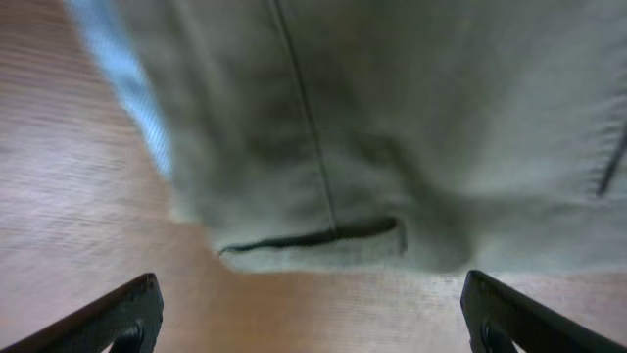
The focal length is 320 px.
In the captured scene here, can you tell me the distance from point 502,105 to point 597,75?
0.087 ft

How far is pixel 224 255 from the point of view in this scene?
0.401ft

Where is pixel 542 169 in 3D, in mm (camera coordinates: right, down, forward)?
(77, -3, 106)

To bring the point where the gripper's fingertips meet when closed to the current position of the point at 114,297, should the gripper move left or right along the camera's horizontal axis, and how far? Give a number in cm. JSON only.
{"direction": "left", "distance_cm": 4.8}

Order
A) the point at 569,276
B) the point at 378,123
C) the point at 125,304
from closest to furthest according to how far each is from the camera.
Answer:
the point at 125,304 → the point at 378,123 → the point at 569,276

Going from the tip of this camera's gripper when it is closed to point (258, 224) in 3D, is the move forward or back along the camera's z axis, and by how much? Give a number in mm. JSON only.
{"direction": "forward", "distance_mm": 19}

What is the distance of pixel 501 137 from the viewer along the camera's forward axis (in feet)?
0.33

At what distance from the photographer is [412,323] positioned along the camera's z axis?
0.14 metres

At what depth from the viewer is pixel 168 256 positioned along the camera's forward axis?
0.12m

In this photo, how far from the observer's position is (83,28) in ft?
0.28

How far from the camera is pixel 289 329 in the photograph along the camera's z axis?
5.73 inches

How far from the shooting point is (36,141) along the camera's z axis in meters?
0.10

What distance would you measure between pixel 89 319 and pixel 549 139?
13.5 centimetres

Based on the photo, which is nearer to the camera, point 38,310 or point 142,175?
point 142,175

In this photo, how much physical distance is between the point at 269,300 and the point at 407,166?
3.20 inches

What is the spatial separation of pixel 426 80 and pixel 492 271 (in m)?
0.08

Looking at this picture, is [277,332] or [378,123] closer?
[378,123]

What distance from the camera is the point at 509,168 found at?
106 mm

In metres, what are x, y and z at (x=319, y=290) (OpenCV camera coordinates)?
(0.002, 0.047, 0.133)

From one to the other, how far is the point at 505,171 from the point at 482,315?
0.05m

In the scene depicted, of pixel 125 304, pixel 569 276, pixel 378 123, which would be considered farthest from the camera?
pixel 569 276

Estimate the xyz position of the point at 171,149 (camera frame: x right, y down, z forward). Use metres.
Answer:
(-0.046, -0.009, 0.101)

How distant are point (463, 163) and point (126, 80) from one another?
0.11 meters

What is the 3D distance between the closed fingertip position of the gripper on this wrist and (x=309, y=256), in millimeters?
25

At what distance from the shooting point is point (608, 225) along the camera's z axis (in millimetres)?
116

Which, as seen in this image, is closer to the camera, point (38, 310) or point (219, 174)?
point (219, 174)

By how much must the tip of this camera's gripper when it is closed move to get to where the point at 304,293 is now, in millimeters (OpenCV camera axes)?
(-4, 15, 39)
